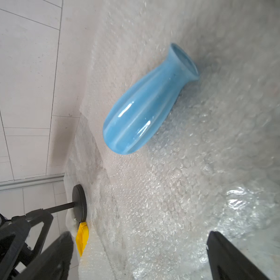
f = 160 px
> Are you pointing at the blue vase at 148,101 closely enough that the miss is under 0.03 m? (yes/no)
no
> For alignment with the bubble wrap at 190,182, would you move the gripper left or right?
right
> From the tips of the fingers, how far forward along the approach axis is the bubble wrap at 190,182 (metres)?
0.079 m
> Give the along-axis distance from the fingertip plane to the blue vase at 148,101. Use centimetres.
8.8 cm
